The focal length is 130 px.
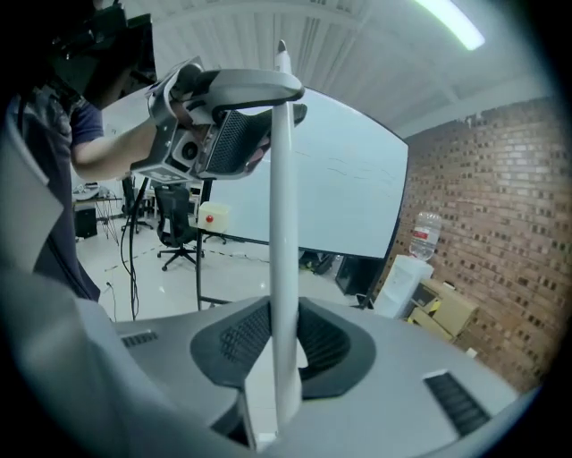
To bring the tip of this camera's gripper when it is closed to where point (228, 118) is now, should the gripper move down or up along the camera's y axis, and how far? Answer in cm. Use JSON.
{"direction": "up", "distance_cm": 16.8}

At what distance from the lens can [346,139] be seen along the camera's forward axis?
2.015 feet

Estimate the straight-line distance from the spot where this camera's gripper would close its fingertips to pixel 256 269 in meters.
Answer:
1.98

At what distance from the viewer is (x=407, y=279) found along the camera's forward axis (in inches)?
35.27

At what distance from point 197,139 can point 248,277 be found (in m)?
1.83

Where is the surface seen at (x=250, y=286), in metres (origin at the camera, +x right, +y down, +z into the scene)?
(-0.444, 0.740, 1.549)

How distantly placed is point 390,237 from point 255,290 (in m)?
1.48

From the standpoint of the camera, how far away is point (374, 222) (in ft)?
2.48

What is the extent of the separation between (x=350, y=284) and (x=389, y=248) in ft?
3.67

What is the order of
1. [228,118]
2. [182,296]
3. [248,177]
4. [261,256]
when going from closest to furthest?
[228,118] → [248,177] → [182,296] → [261,256]

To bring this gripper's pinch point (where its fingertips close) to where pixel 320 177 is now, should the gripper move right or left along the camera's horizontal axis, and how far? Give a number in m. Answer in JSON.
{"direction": "right", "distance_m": 0.177}

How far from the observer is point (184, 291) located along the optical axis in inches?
44.93

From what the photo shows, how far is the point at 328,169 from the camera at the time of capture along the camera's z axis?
2.100 ft

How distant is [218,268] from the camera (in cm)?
171.7

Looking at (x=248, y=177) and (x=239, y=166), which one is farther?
(x=248, y=177)

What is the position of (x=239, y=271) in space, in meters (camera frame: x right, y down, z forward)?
(-0.672, 0.632, 1.788)

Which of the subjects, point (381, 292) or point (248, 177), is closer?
point (248, 177)

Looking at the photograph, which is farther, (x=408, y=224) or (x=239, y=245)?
(x=239, y=245)

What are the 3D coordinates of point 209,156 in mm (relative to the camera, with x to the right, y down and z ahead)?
(-83, -76, 124)

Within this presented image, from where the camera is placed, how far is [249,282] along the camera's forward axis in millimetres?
1628

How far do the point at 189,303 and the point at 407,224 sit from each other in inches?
101.22

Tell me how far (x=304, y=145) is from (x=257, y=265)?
187.4 cm

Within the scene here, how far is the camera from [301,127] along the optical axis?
57.0cm

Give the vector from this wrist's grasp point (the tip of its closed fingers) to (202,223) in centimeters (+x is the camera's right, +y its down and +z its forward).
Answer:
(-33.8, -6.8, 39.1)

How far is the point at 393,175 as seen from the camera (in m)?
0.71

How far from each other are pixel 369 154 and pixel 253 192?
0.69 m

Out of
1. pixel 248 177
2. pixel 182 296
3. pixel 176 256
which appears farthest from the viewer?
pixel 176 256
